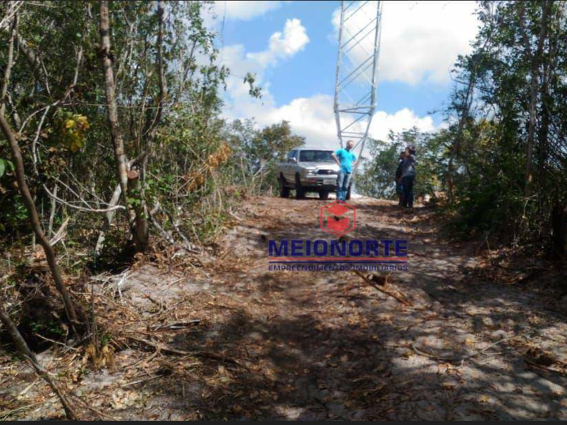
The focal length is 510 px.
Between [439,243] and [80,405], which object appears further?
[439,243]

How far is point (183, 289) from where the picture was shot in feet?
24.6

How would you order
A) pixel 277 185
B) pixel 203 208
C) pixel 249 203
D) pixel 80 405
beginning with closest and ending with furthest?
pixel 80 405
pixel 203 208
pixel 249 203
pixel 277 185

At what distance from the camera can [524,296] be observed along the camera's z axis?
6714 millimetres

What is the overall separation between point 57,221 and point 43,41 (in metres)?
3.13

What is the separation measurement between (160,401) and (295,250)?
5.05 meters

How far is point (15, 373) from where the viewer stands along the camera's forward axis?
5288mm

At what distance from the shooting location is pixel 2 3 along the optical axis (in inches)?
298

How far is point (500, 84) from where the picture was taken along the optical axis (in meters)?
9.96

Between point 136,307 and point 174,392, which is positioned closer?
point 174,392

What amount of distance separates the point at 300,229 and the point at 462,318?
512 centimetres

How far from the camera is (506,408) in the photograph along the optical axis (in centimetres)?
431

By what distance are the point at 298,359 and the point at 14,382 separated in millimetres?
2843

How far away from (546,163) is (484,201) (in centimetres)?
160

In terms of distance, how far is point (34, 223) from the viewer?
4419 mm

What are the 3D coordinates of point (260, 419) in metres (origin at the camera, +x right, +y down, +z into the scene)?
(-0.20, 1.86, 4.59)

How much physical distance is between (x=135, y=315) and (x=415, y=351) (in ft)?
11.3

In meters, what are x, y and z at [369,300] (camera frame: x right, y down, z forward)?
(1.20, 1.22, 7.01)

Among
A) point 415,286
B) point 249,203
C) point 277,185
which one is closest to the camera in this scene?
point 415,286

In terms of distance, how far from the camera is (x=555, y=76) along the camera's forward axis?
7.99m

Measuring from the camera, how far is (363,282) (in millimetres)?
7659

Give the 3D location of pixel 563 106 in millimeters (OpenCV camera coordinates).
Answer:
(4471, -1700, 7850)

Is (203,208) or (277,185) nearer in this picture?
(203,208)
